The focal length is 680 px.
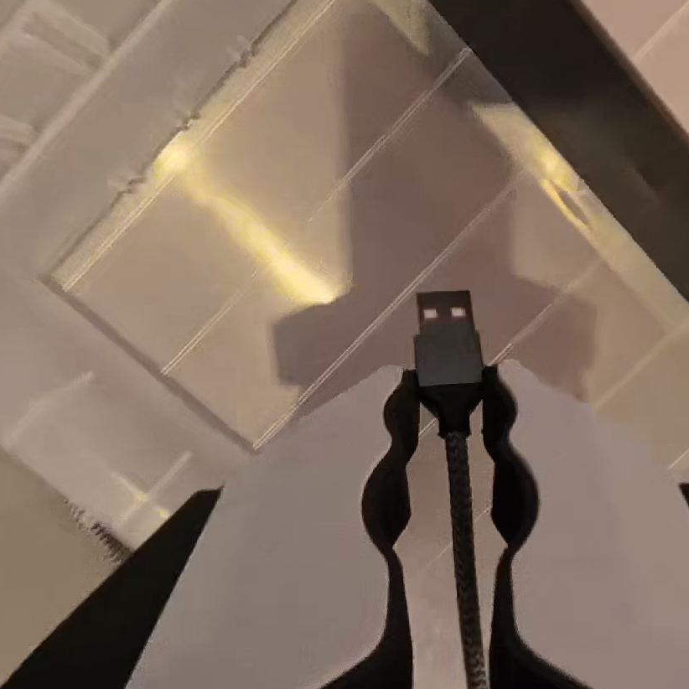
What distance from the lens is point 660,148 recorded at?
0.436 ft

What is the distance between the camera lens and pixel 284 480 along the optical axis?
9.9cm

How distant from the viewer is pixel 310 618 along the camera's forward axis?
7.5cm

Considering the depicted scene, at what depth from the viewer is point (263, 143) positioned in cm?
20.3

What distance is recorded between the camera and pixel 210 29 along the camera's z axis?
0.175 m

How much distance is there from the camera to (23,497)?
22.6 centimetres

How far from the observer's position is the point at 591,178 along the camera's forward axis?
19.0 centimetres

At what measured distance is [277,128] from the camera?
0.202 metres

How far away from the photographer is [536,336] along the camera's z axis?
0.205 metres
